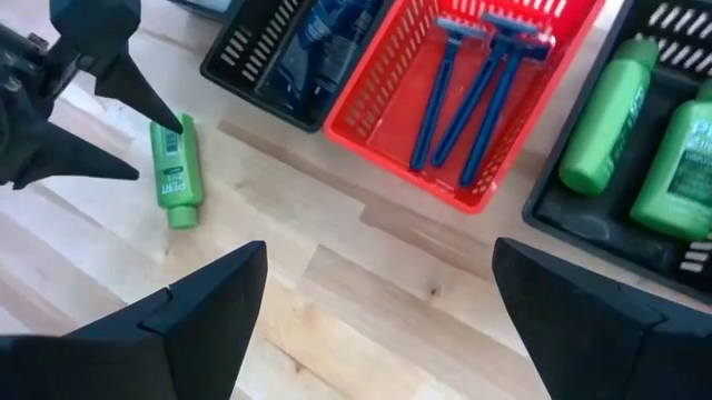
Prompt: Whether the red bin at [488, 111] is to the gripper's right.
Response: yep

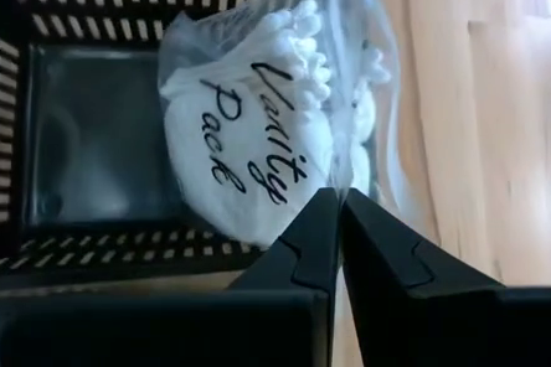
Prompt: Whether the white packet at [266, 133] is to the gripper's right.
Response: nope

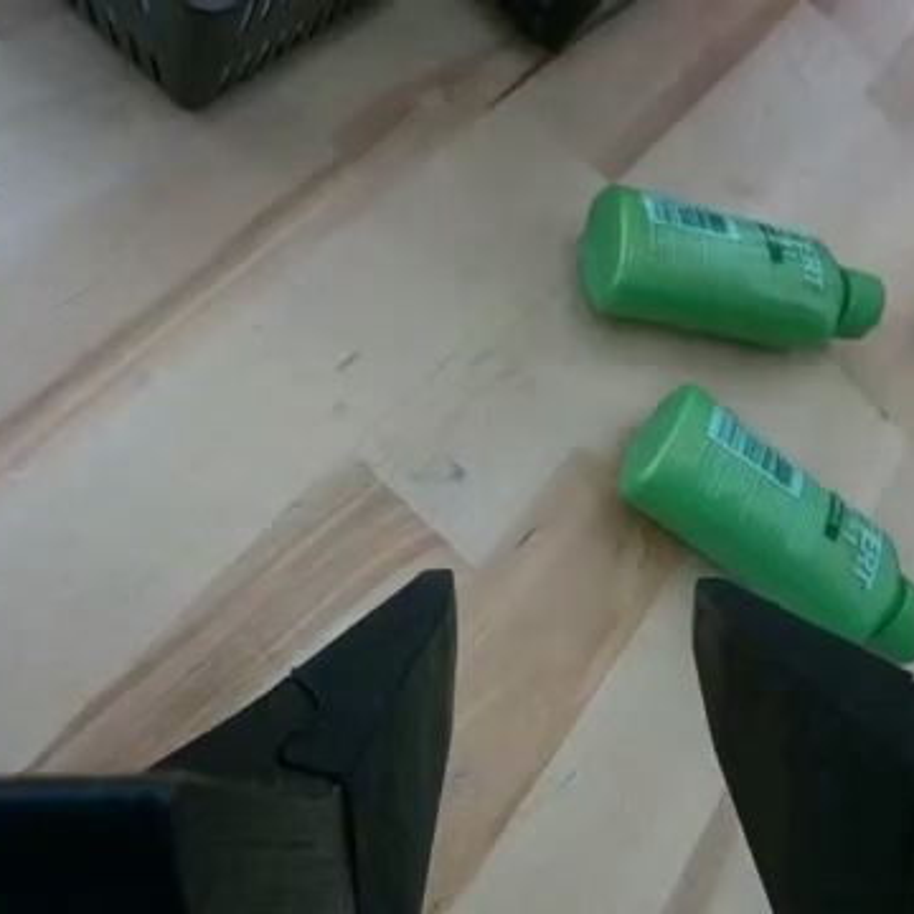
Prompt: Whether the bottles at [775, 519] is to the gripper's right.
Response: yep

